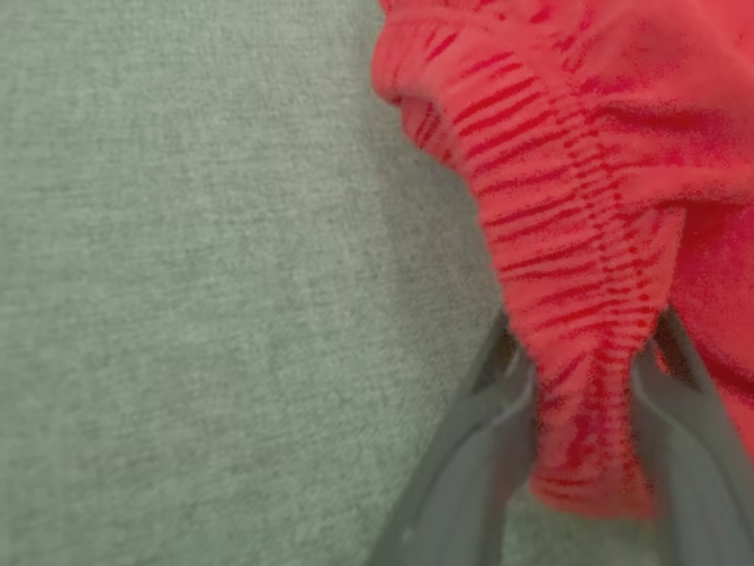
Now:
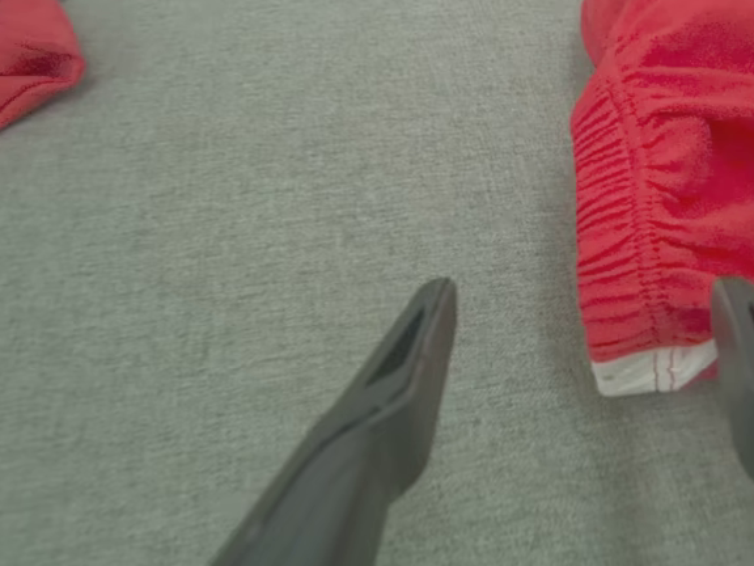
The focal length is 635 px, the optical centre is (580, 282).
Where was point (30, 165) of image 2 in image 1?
out of view
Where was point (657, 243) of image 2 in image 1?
moved
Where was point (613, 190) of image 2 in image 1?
moved
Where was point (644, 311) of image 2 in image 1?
moved
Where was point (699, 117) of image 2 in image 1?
moved
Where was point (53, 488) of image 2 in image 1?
out of view
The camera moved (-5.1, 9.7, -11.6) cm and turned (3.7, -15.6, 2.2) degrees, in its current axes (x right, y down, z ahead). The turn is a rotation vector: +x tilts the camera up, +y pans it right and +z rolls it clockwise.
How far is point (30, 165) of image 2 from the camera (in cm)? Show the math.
Match in image 1: out of view, so can't triangulate
Estimated depth ≈ 18.6 cm
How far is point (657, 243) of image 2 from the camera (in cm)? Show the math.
Match in image 1: it moved, so can't triangulate
Estimated depth ≈ 13.9 cm
